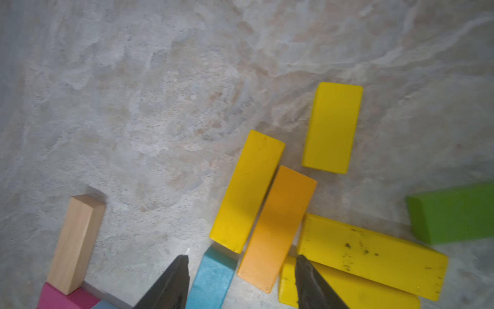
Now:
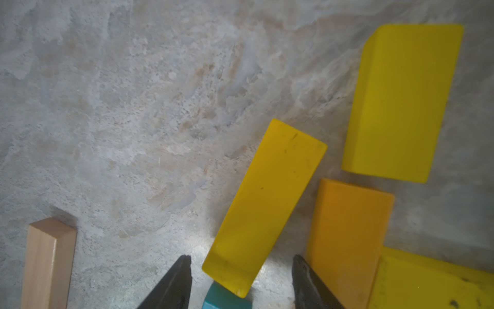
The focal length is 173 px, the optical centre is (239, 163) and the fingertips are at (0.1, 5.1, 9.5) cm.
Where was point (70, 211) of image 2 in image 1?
[102, 190]
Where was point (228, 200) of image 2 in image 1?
[225, 184]
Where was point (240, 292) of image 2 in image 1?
[236, 249]
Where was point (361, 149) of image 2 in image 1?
[309, 152]
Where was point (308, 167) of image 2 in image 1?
[274, 158]
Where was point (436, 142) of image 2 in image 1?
[351, 150]
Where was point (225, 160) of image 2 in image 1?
[225, 157]
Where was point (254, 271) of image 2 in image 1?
[246, 234]
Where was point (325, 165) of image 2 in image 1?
[292, 163]
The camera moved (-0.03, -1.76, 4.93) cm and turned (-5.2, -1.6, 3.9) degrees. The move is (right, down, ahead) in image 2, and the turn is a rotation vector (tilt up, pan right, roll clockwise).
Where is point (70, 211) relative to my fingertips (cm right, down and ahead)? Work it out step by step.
In image 1: (102, 190)
Lens distortion: small
Without the rotation = (102, 190) rotated by (5.2, 1.6, -3.9) degrees = (113, 182)
Shift in x = 113 - 70 = 43 px
Pixels from centre = 113 - 239 = -126 px
Depth = (focal length · move right - pixels from centre · move ahead) / shift = (173 · (-0.03) - (-126) · 4.93) / 43 = (-5.19 - (-621.18)) / 43 = 615.99 / 43 = 14.3 cm
Right of the camera ≈ -14.0 cm
Down from the camera ≈ 3.7 cm
Offset = (right, down, depth) - fingertips = (-14.0, 3.7, 14.3) - (0.1, 5.1, 9.5) = (-14.1, -1.4, 4.8) cm
Between the fingers? no
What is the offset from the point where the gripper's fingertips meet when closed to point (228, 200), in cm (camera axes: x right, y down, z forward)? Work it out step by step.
In image 1: (225, 184)
Lens distortion: small
Without the rotation = (225, 184) rotated by (5.2, 1.6, -3.9) degrees = (231, 169)
Shift in y = 169 - 200 = -31 px
Pixels from centre = 169 - 163 = 6 px
Depth = (focal length · move down - pixels from centre · move ahead) / shift = (173 · (-1.76) - 6 · 4.93) / (-31) = (-304.48 - 29.58) / (-31) = -334.06 / (-31) = 10.8 cm
Right of the camera ≈ -0.7 cm
Down from the camera ≈ 2.1 cm
Offset = (right, down, depth) - fingertips = (-0.7, 2.1, 10.8) - (0.1, 5.1, 9.5) = (-0.8, -3.0, 1.3) cm
Between the fingers? no
